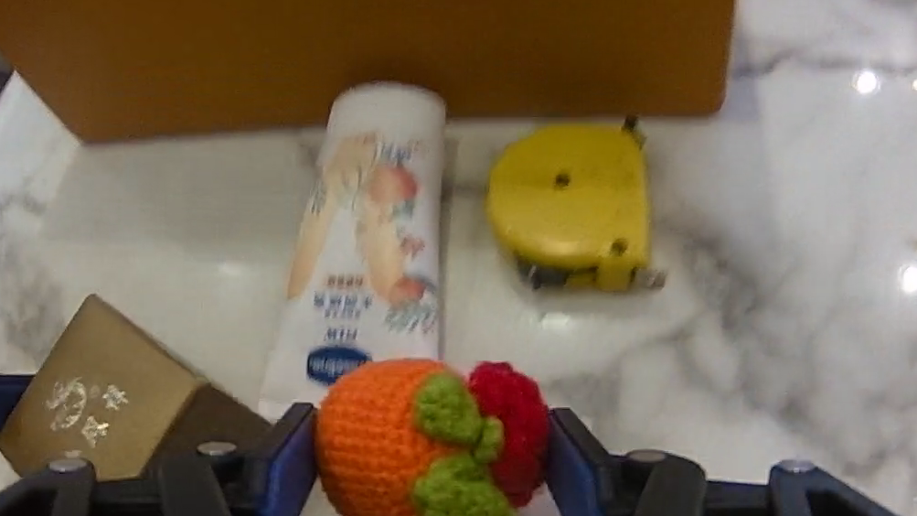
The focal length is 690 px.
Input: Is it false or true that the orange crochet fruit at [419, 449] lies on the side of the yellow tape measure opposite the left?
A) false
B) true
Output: A
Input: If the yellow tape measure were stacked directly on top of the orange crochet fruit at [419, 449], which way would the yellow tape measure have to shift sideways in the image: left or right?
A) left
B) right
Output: A
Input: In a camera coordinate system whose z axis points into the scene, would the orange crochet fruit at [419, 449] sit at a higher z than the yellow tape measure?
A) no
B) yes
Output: A
